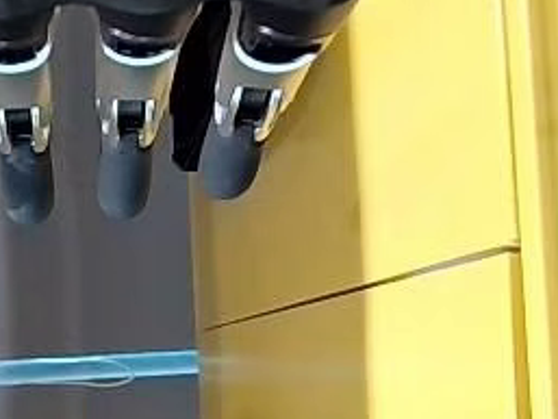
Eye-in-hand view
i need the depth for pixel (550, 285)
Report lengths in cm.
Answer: 20.3 cm
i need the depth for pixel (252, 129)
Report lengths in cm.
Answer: 15.8 cm
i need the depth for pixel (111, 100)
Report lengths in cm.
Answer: 16.8 cm
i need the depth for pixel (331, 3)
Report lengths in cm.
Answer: 9.4 cm
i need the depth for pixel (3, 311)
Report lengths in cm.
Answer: 72.6 cm
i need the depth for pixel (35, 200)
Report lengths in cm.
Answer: 18.5 cm
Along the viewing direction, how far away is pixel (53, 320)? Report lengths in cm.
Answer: 73.9 cm
